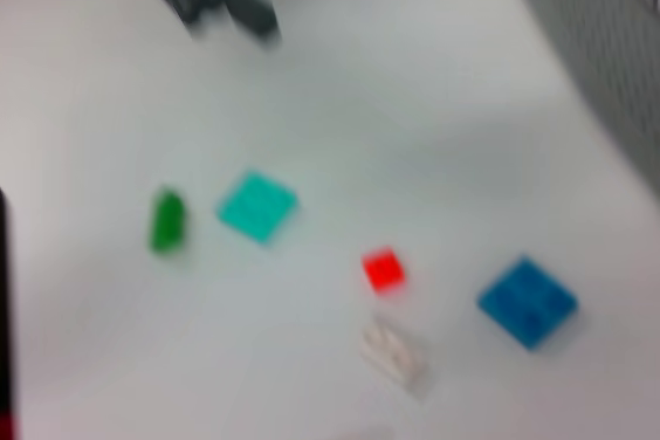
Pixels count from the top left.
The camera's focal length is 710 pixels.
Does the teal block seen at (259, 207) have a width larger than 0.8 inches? Yes.
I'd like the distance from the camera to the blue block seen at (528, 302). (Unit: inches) 12
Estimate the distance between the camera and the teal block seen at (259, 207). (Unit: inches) 14
